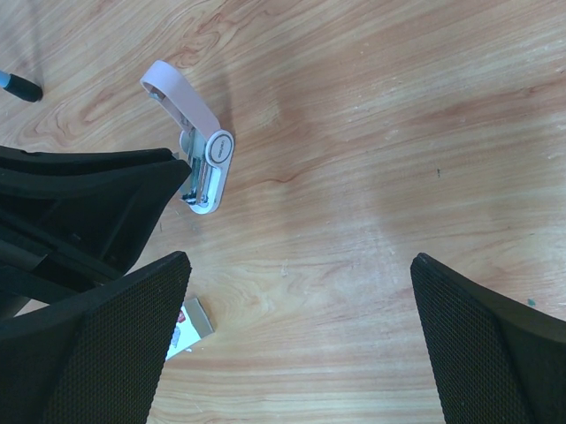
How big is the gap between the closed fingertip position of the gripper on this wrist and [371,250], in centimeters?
9.1

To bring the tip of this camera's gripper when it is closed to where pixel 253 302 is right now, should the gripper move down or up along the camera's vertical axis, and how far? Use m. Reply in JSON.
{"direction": "down", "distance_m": 0.047}

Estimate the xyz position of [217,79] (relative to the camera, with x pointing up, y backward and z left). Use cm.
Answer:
(9.6, -27.9, 4.7)

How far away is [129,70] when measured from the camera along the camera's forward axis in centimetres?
32.8

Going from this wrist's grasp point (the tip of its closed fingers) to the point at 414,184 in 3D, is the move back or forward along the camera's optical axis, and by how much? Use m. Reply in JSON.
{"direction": "forward", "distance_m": 0.061}

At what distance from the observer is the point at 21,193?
166 mm

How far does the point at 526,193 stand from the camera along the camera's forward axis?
18.0 centimetres

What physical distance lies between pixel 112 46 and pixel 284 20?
6.82 inches

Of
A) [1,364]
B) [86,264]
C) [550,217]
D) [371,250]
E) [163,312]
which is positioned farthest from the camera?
[371,250]

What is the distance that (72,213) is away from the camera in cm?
19.7

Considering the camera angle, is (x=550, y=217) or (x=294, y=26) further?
(x=294, y=26)

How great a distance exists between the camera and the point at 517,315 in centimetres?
8.1

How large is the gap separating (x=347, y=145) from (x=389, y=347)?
126 millimetres

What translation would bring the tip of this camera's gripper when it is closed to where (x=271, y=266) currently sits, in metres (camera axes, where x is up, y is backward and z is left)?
(-0.019, -0.119, 0.014)

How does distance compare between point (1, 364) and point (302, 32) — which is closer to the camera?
point (1, 364)

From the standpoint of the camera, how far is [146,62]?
31.6cm

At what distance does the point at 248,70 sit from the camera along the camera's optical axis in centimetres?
26.4

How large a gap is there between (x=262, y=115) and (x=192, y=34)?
9.0cm

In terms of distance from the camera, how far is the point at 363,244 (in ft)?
0.755

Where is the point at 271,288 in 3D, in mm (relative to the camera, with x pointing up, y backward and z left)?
(-54, -270, 8)

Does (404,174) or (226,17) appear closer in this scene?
(404,174)

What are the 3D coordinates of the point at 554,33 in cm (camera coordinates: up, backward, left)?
(8.5, -16.8, -12.9)

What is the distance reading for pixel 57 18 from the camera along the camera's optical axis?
37.4 centimetres

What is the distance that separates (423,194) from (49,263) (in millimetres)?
194

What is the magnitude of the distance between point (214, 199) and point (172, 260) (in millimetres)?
145

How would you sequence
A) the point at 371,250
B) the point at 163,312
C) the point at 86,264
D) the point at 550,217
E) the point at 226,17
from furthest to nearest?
the point at 226,17 > the point at 371,250 > the point at 86,264 > the point at 550,217 > the point at 163,312

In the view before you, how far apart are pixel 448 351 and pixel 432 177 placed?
0.121 m
